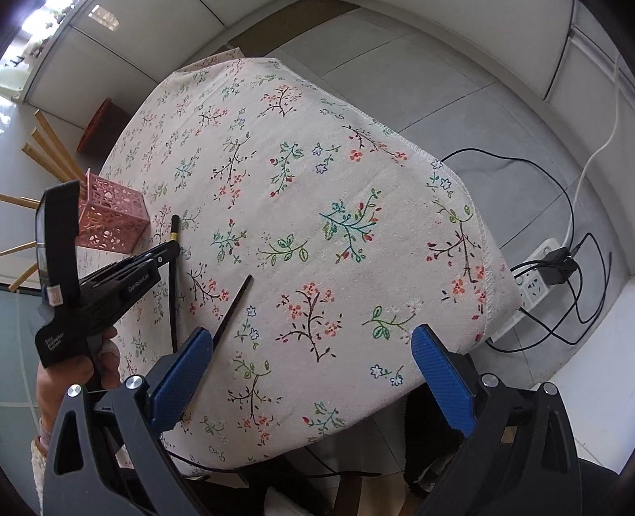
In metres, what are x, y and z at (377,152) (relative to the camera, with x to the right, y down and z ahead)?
(0.047, -0.081, 0.176)

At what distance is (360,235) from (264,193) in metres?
0.092

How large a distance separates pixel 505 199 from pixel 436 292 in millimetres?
362

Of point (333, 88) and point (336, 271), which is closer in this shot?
point (336, 271)

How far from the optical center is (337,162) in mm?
185

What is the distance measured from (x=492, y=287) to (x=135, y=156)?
52.7 centimetres

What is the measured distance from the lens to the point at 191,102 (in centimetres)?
29.7

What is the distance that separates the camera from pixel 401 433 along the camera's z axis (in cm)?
35.6

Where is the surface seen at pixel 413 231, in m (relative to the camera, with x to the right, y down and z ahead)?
(0.064, -0.018, 0.157)

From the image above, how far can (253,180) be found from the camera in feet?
0.703

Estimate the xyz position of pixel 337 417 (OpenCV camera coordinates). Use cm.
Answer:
(1.6, 11.7, 15.5)

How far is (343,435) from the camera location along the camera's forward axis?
39.2 centimetres

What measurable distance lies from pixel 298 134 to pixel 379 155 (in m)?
0.078

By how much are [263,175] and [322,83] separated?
1.660 ft

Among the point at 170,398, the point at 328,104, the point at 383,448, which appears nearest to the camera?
the point at 170,398

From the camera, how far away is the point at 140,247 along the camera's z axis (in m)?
0.276

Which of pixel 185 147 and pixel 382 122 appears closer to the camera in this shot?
pixel 185 147

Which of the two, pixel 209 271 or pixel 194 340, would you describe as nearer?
pixel 194 340

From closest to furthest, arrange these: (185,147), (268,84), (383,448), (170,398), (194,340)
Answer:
1. (170,398)
2. (194,340)
3. (268,84)
4. (185,147)
5. (383,448)

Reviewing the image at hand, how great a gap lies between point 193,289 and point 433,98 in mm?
581

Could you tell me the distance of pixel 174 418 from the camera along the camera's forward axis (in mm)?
62

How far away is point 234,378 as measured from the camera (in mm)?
189

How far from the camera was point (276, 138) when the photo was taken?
213mm
